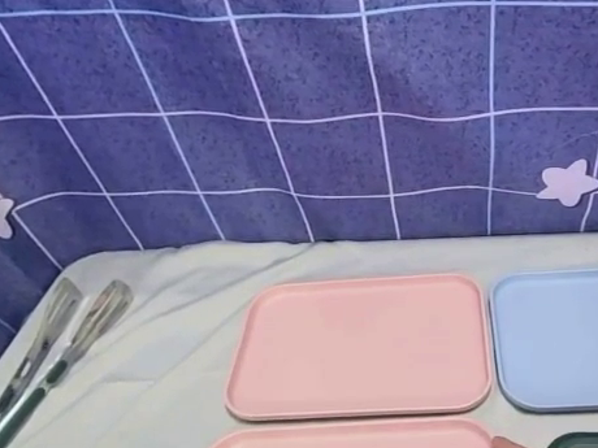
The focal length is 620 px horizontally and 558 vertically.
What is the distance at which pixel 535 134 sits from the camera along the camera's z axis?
0.553 metres

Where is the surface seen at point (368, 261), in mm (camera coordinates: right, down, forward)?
(77, 45, 681)

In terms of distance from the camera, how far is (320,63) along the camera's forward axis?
20.94 inches

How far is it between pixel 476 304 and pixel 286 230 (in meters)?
0.245

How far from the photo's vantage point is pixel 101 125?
2.159ft

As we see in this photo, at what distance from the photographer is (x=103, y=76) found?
0.607m

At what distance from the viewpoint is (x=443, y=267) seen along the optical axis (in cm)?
64.6

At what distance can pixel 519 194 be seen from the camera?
621 millimetres

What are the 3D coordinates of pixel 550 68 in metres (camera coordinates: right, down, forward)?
(0.213, -0.148, 0.502)

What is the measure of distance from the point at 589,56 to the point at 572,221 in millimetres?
224

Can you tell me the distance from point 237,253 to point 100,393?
214 mm

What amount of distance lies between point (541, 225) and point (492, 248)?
0.204 feet

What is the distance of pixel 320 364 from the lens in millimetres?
575

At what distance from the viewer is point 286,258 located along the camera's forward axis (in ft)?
2.336

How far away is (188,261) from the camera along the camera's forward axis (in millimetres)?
749

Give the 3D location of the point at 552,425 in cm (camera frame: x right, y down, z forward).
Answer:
(19.9, 17.9, 46.2)

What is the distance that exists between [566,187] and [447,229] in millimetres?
144

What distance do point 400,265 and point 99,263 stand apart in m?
0.365
